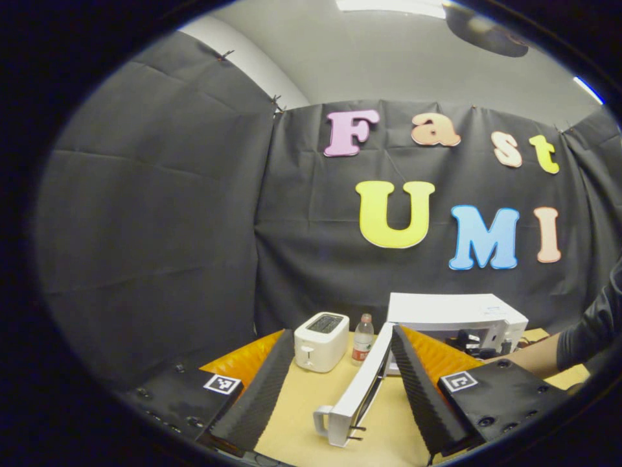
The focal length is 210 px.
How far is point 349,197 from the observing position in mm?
918

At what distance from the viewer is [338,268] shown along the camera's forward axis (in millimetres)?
903

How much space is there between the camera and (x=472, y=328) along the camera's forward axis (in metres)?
0.383

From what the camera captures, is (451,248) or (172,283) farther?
(451,248)

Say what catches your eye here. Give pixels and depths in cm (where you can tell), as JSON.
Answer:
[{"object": "microwave oven", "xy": [453, 314], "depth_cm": 44.8}, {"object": "wooden table", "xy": [307, 415]}, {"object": "white toaster", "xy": [321, 340], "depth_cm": 54.2}, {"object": "small bottle", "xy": [363, 338], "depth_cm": 58.6}]

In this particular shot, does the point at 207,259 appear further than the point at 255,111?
No

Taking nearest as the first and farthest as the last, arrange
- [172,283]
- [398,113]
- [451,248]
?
[172,283] → [451,248] → [398,113]

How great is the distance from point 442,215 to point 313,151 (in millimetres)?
728

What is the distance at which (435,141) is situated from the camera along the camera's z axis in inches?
31.83

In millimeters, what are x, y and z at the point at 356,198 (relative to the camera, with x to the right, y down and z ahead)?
(203, -183, 907)

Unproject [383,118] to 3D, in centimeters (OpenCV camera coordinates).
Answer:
(36.9, -72.4, 92.4)

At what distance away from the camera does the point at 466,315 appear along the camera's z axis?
426 millimetres

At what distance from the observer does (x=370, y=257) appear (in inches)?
33.86

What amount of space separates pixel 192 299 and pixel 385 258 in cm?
82.7

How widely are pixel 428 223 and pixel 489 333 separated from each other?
57.7cm

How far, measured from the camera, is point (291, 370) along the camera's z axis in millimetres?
573

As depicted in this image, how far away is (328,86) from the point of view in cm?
205.5

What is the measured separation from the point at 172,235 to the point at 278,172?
2.065ft
